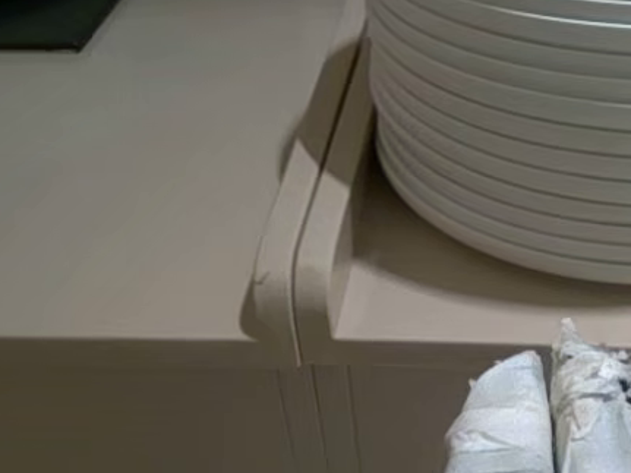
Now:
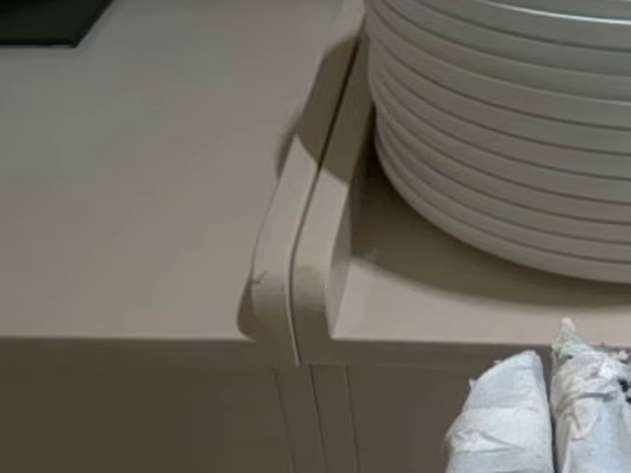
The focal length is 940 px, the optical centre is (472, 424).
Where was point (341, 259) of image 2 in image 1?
[343, 261]
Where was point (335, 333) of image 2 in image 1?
[337, 333]
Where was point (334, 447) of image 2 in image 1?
[335, 447]
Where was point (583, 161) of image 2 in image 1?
[581, 164]
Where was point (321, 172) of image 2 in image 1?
[323, 174]
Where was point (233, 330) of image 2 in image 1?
[235, 330]
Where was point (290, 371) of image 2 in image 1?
[292, 371]
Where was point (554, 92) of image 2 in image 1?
[552, 95]
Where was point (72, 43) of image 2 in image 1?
[76, 47]
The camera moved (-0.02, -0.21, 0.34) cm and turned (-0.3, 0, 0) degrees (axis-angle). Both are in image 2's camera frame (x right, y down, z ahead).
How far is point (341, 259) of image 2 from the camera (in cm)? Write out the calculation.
In image 1: (343, 261)
Lens distortion: small
Corrected for the turn = (343, 261) rotated by (0.3, 0, 0) degrees = (343, 256)
Disparity in y = 256 - 259 = -3 px, too small to triangulate
Depth by eye ~ 37.1 cm
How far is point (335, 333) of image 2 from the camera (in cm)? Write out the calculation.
In image 1: (337, 333)
Lens distortion: small
Corrected for the turn = (337, 333) rotated by (0.3, 0, 0) degrees = (337, 328)
Disparity in y = 328 - 333 = -5 px, too small to triangulate
Depth by eye ~ 35.7 cm
